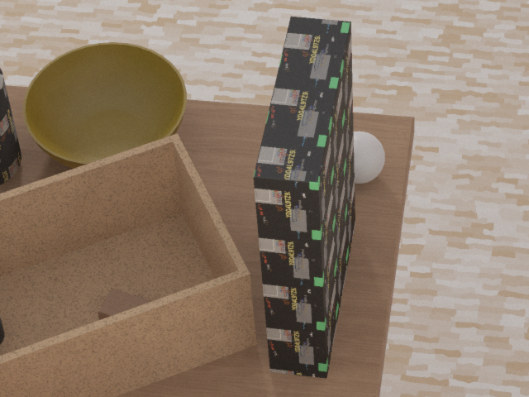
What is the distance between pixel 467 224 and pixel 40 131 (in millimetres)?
1196

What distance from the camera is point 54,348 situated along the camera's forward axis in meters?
1.763

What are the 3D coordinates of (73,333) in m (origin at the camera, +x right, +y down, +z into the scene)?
(-0.182, 0.129, 1.765)

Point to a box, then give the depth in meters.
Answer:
[307, 195], 1.640 meters

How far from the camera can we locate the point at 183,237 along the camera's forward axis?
198.2cm

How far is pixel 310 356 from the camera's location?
1.835 metres

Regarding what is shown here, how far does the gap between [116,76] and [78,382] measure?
0.432m

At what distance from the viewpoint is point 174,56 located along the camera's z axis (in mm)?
3366

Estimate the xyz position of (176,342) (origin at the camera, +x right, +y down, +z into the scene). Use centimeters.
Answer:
(-8.7, 14.3, 183.5)

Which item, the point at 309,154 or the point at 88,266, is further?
the point at 88,266

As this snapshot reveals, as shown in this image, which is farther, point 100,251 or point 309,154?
point 100,251

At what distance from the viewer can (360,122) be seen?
6.813ft

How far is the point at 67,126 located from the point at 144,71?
0.107 meters

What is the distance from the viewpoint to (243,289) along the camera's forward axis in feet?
5.953

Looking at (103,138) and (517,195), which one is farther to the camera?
(517,195)

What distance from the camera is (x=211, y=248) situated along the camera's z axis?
1.907 meters

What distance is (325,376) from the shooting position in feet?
6.098

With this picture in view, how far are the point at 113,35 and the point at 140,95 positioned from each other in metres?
1.325
